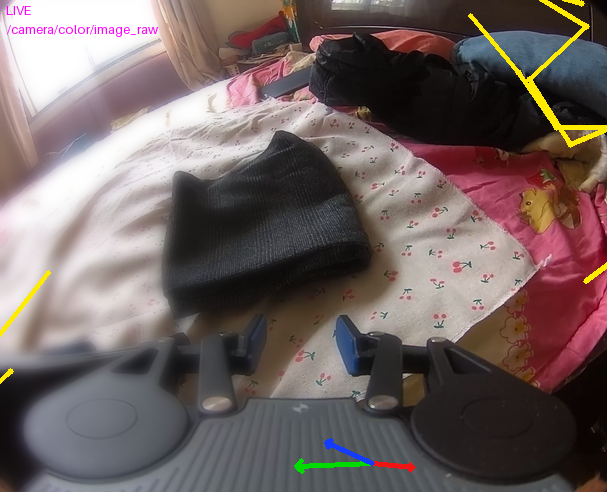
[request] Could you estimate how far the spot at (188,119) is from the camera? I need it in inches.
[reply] 26.7
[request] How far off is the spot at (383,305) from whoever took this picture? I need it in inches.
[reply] 8.7
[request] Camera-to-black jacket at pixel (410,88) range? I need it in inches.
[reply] 12.6
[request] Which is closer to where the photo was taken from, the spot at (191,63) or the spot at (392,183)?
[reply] spot at (392,183)
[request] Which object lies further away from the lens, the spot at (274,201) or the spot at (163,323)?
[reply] spot at (274,201)
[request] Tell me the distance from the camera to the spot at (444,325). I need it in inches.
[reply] 7.2
